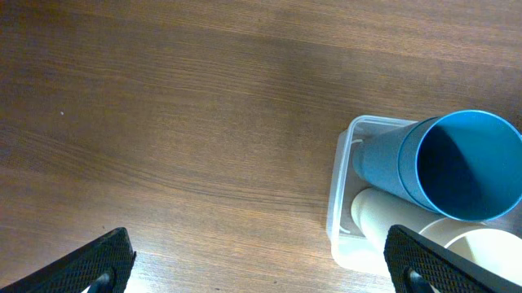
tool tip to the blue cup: 28.5 centimetres
